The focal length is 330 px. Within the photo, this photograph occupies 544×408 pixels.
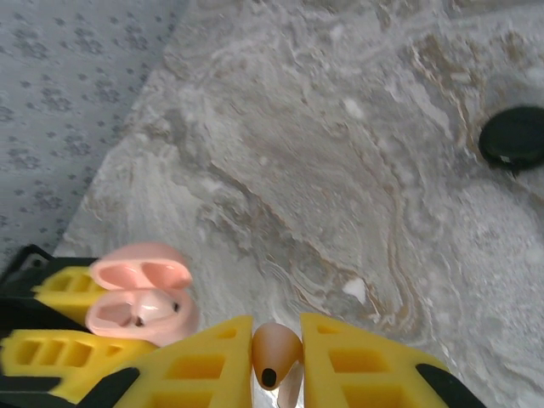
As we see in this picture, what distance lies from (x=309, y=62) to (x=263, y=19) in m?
0.134

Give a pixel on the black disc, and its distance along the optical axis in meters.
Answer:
(515,135), 0.232 meters

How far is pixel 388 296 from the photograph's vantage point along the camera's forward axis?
0.264 metres

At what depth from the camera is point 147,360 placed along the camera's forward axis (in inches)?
2.65

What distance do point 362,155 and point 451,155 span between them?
7.7 cm

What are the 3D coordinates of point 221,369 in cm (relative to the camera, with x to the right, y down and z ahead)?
(-1.0, 3.3, 6.7)

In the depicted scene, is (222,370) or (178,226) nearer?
(222,370)

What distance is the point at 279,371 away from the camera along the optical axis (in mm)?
80

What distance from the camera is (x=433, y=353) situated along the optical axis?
0.236 m

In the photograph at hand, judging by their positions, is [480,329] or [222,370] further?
[480,329]

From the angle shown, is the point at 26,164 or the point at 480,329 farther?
the point at 26,164

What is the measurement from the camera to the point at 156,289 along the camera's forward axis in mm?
145

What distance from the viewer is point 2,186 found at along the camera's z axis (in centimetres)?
55.9

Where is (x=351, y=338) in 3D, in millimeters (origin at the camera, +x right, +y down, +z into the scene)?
(17, 30, 74)

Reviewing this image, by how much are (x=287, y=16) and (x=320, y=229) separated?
0.305 meters

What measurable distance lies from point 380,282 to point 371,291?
1.1 cm

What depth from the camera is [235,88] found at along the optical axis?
0.456 meters

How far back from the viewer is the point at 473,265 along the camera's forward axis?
0.238 m
